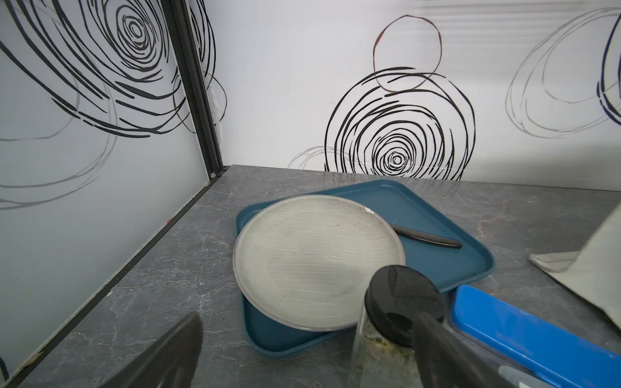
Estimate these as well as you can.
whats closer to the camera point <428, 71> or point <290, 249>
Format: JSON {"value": "point <290, 249>"}
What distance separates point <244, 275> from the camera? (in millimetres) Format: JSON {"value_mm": 235}
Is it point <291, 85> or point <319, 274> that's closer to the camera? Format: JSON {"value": "point <319, 274>"}
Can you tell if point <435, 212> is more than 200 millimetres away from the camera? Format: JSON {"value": true}
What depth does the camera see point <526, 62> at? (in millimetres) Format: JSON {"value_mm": 380}
